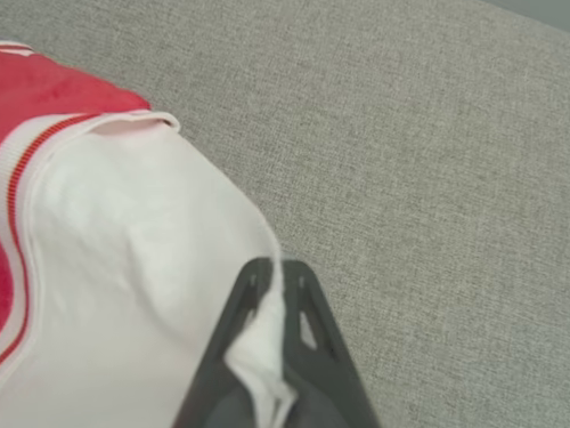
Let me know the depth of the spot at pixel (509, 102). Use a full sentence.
Seen from the camera, the spot at pixel (509, 102) lies at a depth of 28.5 centimeters.
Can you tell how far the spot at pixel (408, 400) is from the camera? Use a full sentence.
The distance between the lens and the spot at pixel (408, 400) is 21.2 centimeters.
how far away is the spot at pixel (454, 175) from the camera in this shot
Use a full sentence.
The spot at pixel (454, 175) appears at a camera distance of 25.7 centimeters.
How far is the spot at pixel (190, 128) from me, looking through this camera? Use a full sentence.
In camera coordinates, the spot at pixel (190, 128) has a depth of 23.8 centimeters.
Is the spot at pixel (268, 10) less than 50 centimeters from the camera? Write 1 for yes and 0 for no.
1
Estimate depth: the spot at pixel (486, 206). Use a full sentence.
From the lens, the spot at pixel (486, 206) is about 25.5 centimeters away.
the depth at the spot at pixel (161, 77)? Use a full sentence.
The distance from the camera to the spot at pixel (161, 77) is 24.7 centimeters.
